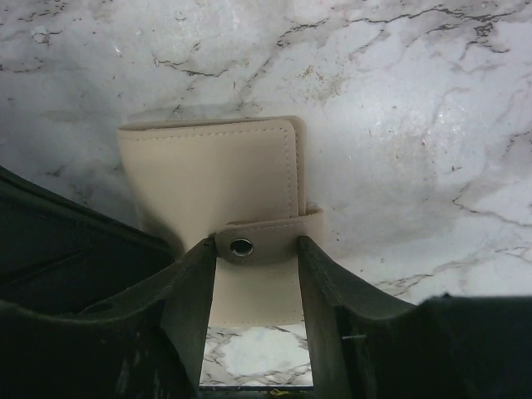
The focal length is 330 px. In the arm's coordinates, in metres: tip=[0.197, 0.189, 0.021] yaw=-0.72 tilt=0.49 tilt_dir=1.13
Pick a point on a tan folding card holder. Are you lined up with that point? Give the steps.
Tan folding card holder: pixel (222, 179)
Going straight down, the gripper lands at: (255, 244)
Gap right in the image ≈ -0.013 m
Gap up in the image ≈ 0.031 m
Image right, in the arm's axes = (cos(yaw), sin(yaw)) = (cos(-0.72), sin(-0.72)) = (0.752, -0.659)
Image up, in the arm's axes = (-sin(yaw), cos(yaw)) = (0.659, 0.752)
Move = gap right × image right + gap up × image up = -0.013 × (0.752, -0.659) + 0.031 × (0.659, 0.752) = (0.011, 0.032) m
Target = tip + move = (0.197, 0.189) + (0.011, 0.032) = (0.208, 0.221) m
Distance to move = √(0.011² + 0.032²) = 0.034 m
Lined up (within 0.02 m)? 0.034 ≥ 0.02, so no
